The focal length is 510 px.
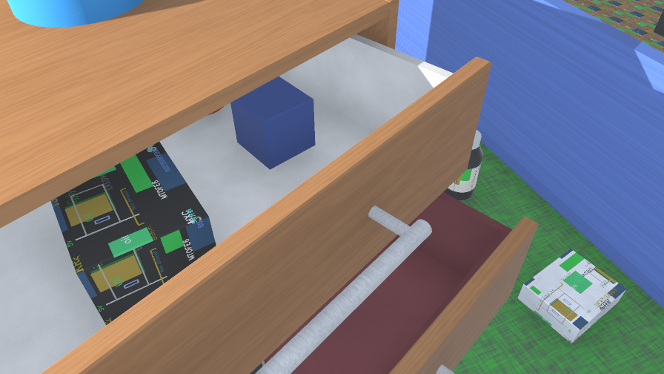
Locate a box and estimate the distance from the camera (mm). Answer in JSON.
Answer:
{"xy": [570, 294], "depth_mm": 559}

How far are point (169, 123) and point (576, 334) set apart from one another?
472 mm

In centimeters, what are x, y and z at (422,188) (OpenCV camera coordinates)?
(6.2, 0.1, 34.7)

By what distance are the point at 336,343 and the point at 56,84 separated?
0.28 metres

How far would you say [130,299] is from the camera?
0.901 feet

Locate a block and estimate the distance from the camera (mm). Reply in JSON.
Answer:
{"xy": [274, 122], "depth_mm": 376}

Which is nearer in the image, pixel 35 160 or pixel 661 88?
pixel 35 160

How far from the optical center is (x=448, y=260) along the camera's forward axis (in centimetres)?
46.2

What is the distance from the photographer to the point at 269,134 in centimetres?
38.0

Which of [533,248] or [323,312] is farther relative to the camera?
[533,248]

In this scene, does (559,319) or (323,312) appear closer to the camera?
(323,312)

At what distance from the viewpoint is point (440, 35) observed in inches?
32.22

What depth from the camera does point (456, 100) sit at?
321 mm

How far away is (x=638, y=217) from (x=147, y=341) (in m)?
0.56

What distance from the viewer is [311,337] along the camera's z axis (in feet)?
0.78

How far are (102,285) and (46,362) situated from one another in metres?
0.07

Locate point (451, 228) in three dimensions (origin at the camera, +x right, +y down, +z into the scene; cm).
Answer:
(10.3, 3.6, 43.6)

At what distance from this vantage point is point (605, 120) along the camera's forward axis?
22.62 inches

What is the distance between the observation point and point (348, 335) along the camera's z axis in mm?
418
